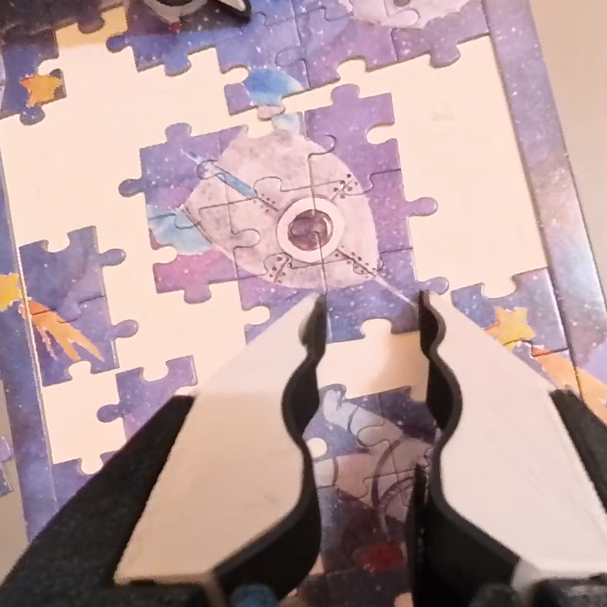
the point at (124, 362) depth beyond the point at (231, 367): 3 in
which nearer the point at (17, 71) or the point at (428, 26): the point at (428, 26)
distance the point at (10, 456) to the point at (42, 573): 6 in
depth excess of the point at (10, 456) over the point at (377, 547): 2 in
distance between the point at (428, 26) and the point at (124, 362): 6 in
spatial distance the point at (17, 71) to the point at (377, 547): 9 in
